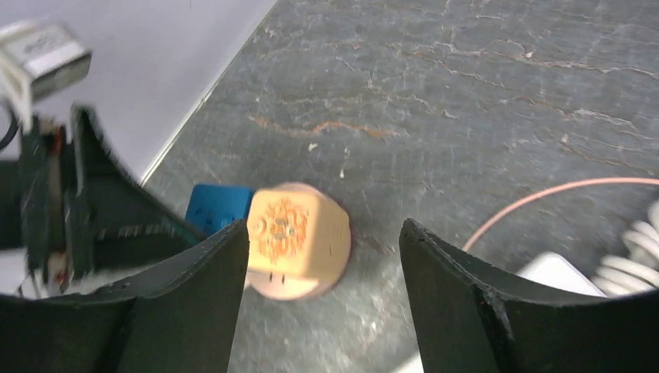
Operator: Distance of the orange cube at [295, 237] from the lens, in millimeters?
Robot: about 217 millimeters
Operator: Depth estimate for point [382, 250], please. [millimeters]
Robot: about 280 millimeters
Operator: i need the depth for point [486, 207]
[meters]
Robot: about 0.256 meters
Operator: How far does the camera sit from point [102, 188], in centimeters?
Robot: about 19.4 centimeters
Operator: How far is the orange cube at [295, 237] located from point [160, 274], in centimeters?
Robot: about 13.4 centimeters
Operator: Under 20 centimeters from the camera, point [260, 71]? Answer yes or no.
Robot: no
